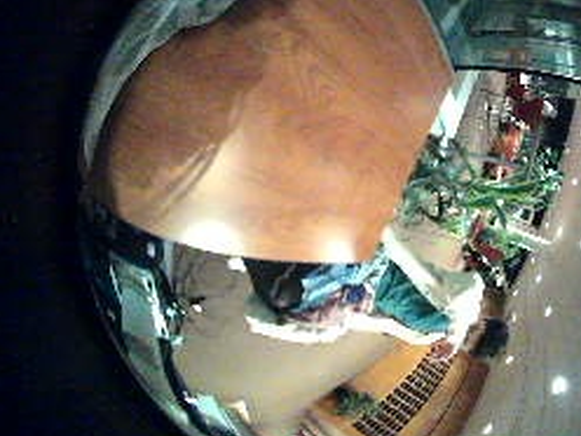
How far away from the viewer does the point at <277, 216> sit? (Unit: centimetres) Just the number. 29.4
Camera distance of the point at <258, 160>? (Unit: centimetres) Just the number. 24.8
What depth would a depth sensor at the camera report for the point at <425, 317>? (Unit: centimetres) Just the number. 58.9
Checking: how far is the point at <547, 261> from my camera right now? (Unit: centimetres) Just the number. 110.1
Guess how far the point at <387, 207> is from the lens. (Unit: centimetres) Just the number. 37.6
